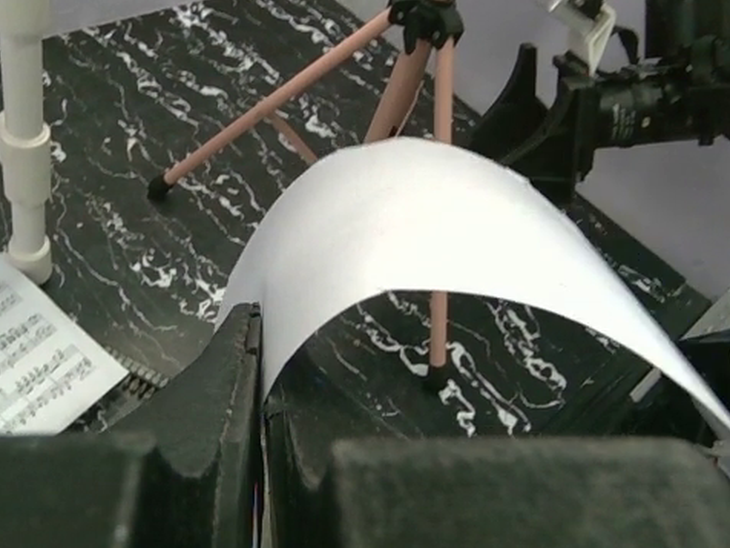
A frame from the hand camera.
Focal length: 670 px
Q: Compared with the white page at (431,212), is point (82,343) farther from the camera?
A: Yes.
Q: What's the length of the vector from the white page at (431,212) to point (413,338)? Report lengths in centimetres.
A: About 53.9 cm.
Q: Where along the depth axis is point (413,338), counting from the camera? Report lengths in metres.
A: About 0.661 m.
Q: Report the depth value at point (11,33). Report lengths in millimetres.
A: About 361 mm.
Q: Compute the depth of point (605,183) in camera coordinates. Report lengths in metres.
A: About 0.885 m.
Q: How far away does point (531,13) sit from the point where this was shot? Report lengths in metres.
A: About 0.852 m.
